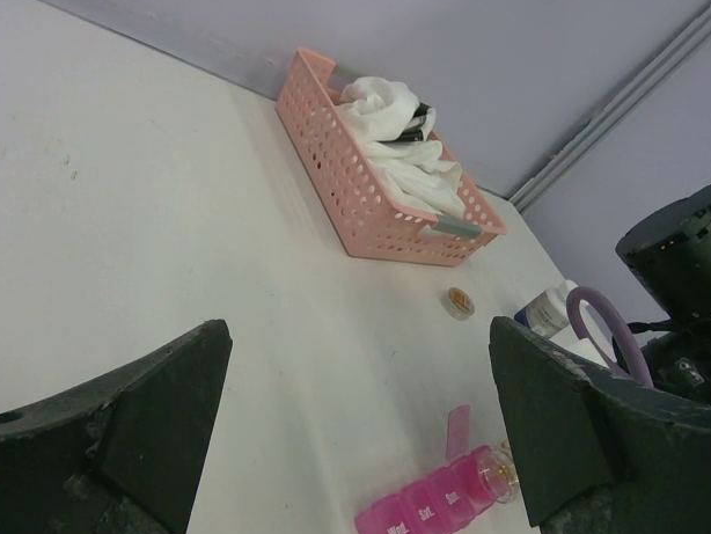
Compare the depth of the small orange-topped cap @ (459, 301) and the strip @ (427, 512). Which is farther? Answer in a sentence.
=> Of the small orange-topped cap @ (459, 301) and the strip @ (427, 512), the camera is farther from the small orange-topped cap.
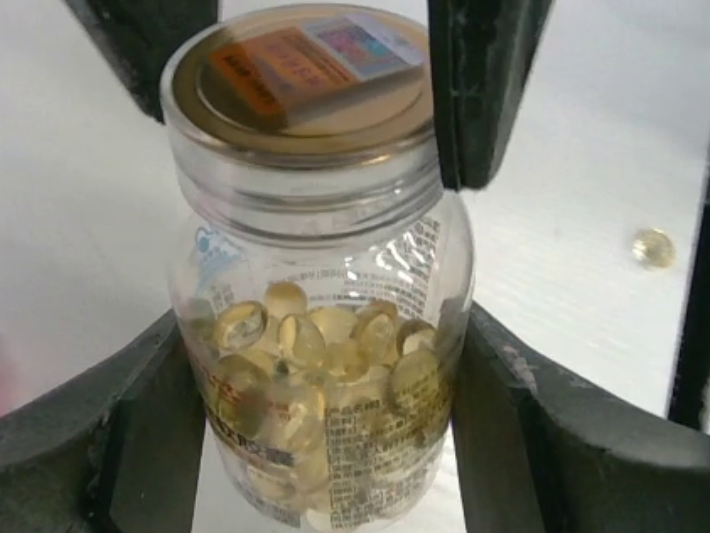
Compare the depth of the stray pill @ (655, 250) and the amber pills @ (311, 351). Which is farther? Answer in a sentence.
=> Of the stray pill @ (655, 250) and the amber pills @ (311, 351), the camera is farther from the stray pill.
